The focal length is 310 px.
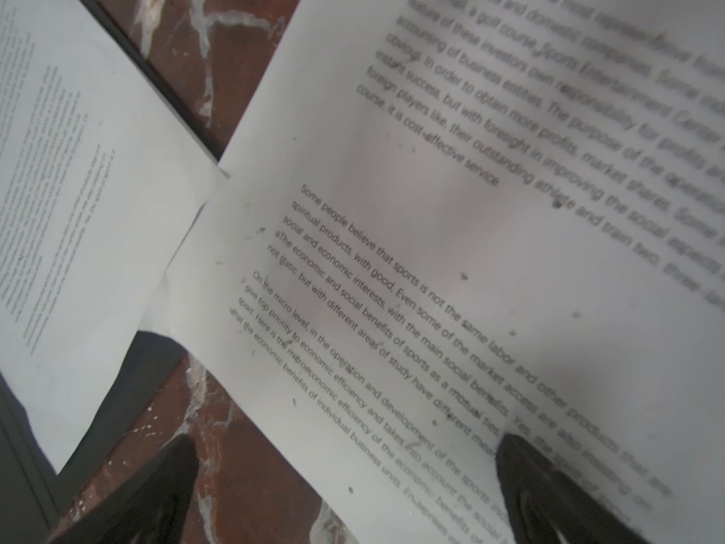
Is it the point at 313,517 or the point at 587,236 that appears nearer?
the point at 587,236

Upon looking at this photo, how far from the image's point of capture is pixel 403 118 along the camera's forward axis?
101 millimetres

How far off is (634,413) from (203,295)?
0.154 metres

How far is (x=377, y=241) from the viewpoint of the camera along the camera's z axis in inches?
4.21

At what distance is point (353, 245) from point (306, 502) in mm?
100

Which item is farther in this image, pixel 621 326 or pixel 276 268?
pixel 276 268

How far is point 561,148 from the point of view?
0.088 metres

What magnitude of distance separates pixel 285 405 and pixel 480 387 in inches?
2.97

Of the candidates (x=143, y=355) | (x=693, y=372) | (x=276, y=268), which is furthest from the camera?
(x=143, y=355)

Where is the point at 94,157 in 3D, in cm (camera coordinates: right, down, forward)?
(-14.1, -5.6, 15.2)

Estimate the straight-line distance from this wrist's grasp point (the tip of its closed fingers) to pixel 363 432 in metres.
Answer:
0.021

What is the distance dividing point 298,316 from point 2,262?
0.749 ft

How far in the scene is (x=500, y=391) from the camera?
0.097 metres

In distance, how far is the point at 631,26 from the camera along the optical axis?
82mm

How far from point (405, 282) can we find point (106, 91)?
173 millimetres

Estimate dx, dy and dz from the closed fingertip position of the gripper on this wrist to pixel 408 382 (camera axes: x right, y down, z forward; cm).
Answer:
(2.3, -1.5, 1.3)

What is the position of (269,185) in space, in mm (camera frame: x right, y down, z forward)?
(-37, -32, 119)

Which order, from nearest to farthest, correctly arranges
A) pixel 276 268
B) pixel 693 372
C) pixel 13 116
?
1. pixel 693 372
2. pixel 276 268
3. pixel 13 116

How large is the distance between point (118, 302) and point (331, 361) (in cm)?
12.4

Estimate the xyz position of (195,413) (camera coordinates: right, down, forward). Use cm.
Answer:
(-8.1, 6.4, 14.2)

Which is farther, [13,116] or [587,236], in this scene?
[13,116]

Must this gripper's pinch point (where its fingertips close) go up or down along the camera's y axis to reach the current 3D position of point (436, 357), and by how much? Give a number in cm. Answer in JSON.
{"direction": "up", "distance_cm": 2.4}

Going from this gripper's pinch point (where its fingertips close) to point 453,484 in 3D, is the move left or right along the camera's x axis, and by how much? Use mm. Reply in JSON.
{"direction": "right", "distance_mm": 37}

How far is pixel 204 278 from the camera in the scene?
133 millimetres

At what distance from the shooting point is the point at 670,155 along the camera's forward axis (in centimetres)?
8.1

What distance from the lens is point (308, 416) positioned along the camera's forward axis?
121mm

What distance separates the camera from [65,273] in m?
0.167
